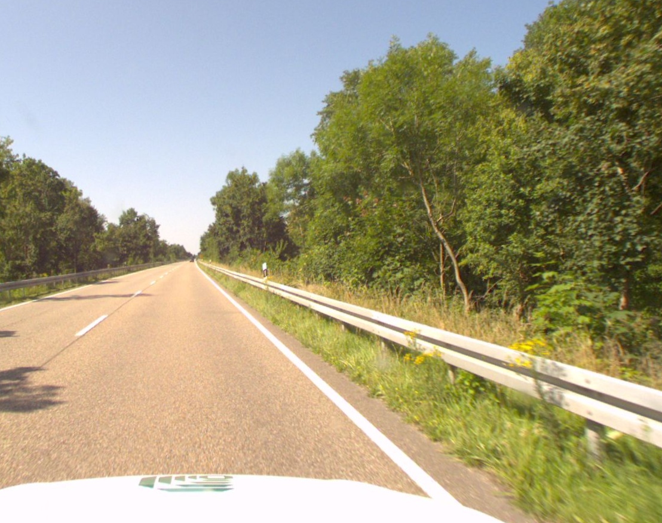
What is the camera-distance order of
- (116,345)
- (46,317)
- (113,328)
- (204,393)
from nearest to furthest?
(204,393) → (116,345) → (113,328) → (46,317)

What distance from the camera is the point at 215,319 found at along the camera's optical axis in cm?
1406

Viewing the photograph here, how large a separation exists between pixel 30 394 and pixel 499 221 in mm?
9660

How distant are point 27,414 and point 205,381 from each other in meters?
2.29

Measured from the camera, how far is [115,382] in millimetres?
6759

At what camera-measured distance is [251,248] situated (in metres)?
56.8

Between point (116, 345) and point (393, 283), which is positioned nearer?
point (116, 345)

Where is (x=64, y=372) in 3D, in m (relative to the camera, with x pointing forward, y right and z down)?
(7.26, -3.59, 1.51)

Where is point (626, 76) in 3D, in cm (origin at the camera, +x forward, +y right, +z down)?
(924, 383, -251)

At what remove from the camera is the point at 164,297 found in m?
22.1

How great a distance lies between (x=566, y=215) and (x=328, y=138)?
10.3 meters

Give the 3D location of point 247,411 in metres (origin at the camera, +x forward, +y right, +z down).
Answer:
(5.77, -0.86, 1.48)

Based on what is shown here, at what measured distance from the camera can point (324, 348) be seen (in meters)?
9.15

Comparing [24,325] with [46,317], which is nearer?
[24,325]

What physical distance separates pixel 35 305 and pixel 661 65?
17623mm

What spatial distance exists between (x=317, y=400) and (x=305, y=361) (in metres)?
2.25

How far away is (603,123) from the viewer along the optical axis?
456 inches

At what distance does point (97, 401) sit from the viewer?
231 inches

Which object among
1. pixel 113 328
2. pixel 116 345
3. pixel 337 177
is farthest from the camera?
pixel 337 177

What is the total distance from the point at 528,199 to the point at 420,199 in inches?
168

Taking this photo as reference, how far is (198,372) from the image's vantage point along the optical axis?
302 inches

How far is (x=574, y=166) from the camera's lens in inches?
409

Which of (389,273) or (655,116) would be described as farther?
(389,273)
